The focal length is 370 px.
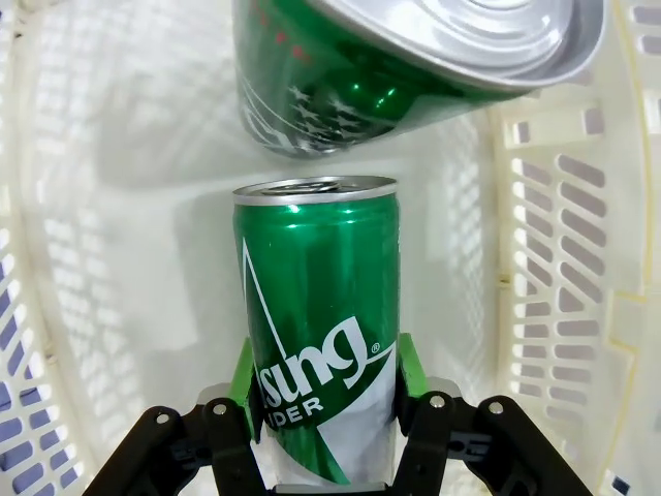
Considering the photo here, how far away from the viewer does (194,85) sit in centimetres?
14.4

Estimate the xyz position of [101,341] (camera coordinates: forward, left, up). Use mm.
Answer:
(150, 106, -41)

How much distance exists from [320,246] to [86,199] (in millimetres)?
117

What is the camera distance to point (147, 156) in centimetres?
14.4

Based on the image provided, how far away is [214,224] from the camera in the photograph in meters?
0.155

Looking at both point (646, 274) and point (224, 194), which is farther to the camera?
point (224, 194)

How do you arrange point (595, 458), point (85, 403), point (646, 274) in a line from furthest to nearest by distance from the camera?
1. point (85, 403)
2. point (595, 458)
3. point (646, 274)

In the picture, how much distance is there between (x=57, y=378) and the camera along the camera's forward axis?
141mm

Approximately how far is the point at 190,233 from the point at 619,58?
0.182 m

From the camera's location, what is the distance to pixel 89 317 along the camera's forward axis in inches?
5.81

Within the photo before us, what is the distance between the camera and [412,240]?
0.174 m

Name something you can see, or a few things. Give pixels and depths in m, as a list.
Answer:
- green can (314,300): 0.098 m

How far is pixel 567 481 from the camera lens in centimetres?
6.4

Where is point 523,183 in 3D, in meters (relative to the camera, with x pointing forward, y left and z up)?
(0.159, -0.092, 0.034)

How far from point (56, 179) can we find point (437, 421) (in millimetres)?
177

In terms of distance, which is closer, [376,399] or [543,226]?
[376,399]

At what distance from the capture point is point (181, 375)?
0.161 metres

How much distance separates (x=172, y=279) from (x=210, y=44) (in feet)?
0.345
